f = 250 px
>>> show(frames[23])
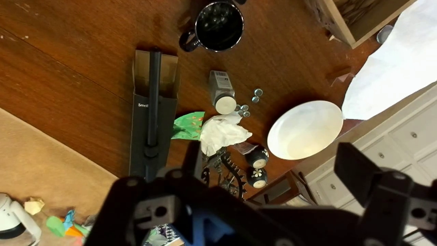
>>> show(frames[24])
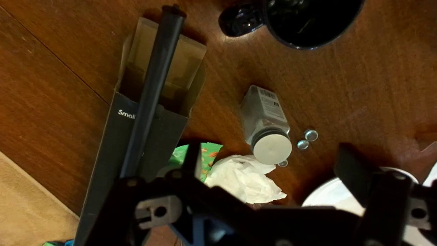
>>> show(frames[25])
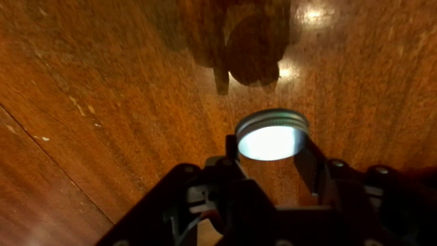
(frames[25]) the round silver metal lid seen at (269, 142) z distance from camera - 145 mm
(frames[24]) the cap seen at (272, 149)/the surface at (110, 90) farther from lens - The surface at (110, 90)
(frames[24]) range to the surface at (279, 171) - 449 mm
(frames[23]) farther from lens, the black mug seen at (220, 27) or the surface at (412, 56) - The surface at (412, 56)
